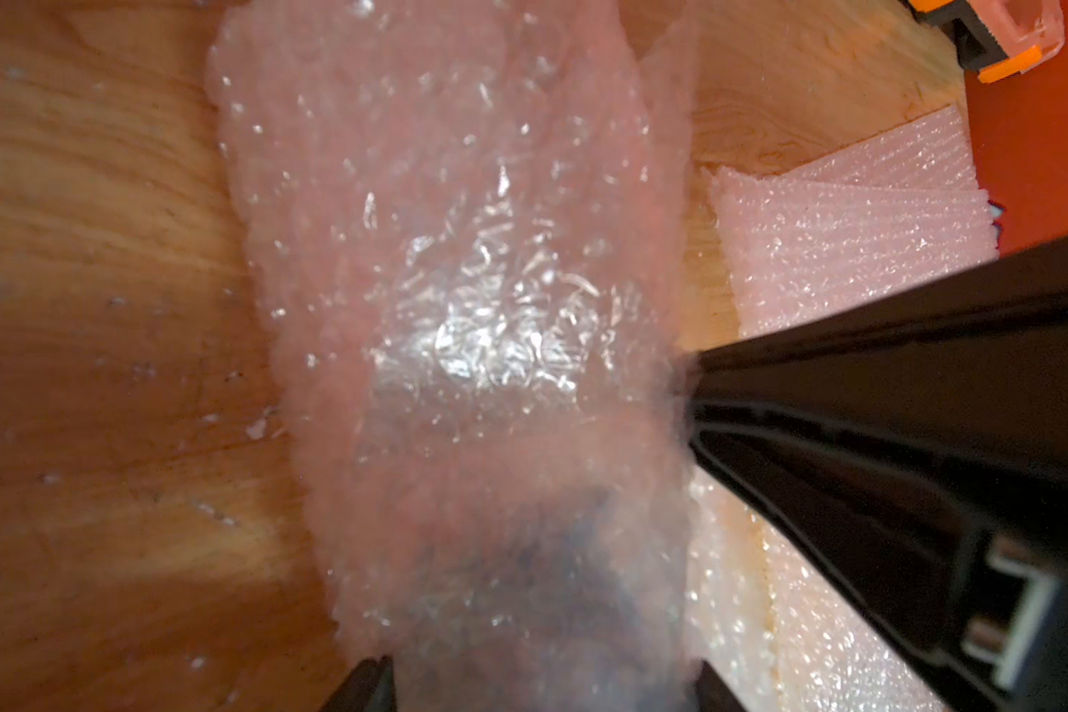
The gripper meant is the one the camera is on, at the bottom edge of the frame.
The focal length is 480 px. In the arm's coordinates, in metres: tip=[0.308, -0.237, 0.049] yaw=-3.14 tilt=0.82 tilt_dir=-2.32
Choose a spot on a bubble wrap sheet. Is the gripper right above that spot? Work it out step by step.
Bubble wrap sheet: pixel (837, 233)
Where the gripper would land: (463, 640)
Gap right in the image ≈ 0.213 m
Gap up in the image ≈ 0.155 m
Image right, in the arm's axes = (cos(yaw), sin(yaw)) = (cos(-3.14), sin(-3.14)) = (-1.000, -0.002)
Image up, in the arm's axes = (-sin(yaw), cos(yaw)) = (0.002, -1.000)
Move = gap right × image right + gap up × image up = 0.213 × (-1.000, -0.002) + 0.155 × (0.002, -1.000) = (-0.213, -0.155) m
New position = tip + move = (0.308, -0.237) + (-0.213, -0.155) = (0.095, -0.392) m
Distance to move = √((-0.213)² + (-0.155)²) = 0.263 m
Lined up (within 0.02 m)? 0.263 ≥ 0.02, so no
